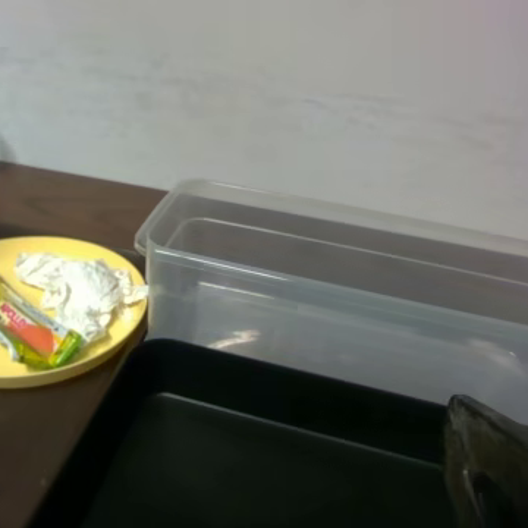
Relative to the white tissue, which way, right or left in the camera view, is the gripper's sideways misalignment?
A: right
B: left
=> A: right
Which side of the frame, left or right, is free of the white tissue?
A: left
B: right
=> B: right
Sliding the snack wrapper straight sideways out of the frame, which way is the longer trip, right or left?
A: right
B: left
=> A: right
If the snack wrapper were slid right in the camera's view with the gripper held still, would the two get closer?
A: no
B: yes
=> B: yes
